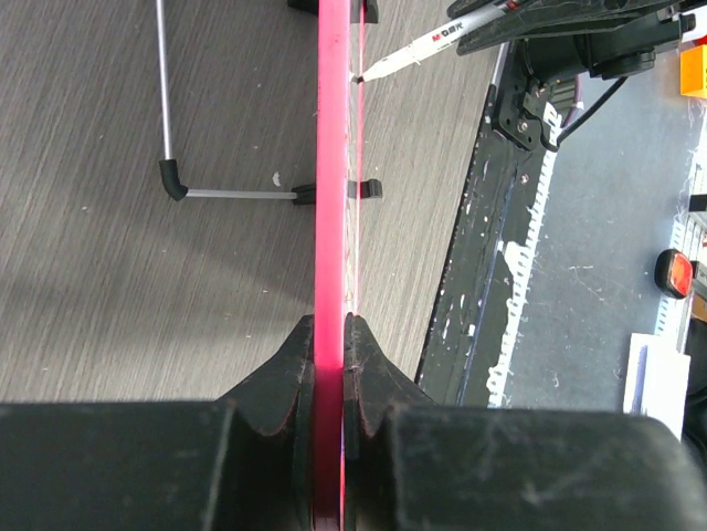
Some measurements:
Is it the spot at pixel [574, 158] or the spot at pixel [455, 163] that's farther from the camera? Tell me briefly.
Looks like the spot at pixel [574, 158].

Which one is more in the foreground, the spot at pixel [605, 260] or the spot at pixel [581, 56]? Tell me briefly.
That's the spot at pixel [581, 56].

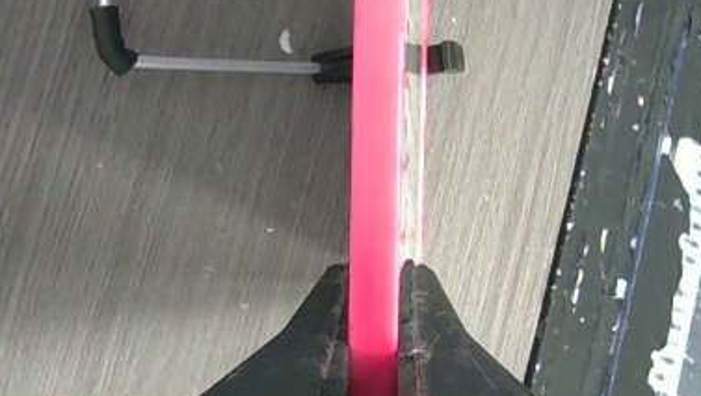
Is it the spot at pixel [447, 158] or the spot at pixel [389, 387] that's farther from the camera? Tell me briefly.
Looks like the spot at pixel [447, 158].

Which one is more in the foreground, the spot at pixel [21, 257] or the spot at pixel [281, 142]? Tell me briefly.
That's the spot at pixel [21, 257].

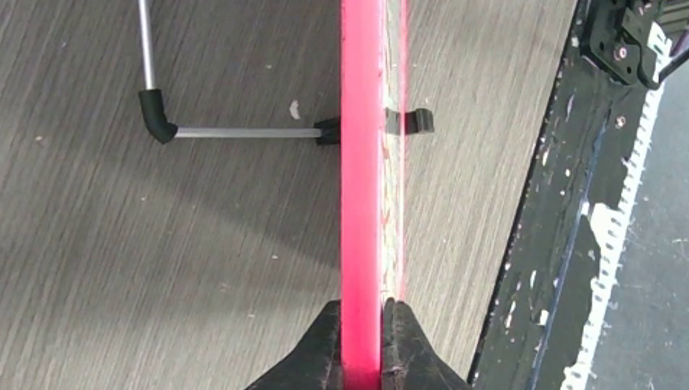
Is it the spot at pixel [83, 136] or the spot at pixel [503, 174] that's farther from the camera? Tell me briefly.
Looks like the spot at pixel [503, 174].

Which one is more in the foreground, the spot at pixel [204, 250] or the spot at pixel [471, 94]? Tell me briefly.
That's the spot at pixel [204, 250].

